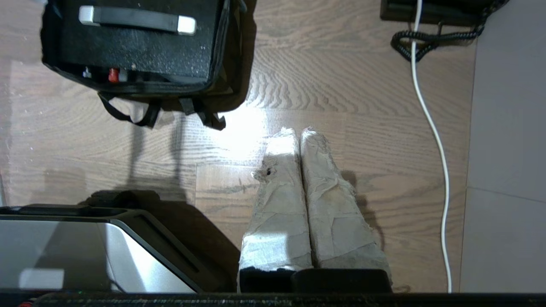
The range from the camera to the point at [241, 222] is 63.2 cm.
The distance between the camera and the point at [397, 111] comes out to 61.3 cm.
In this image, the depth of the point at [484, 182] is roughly 56.0 cm.
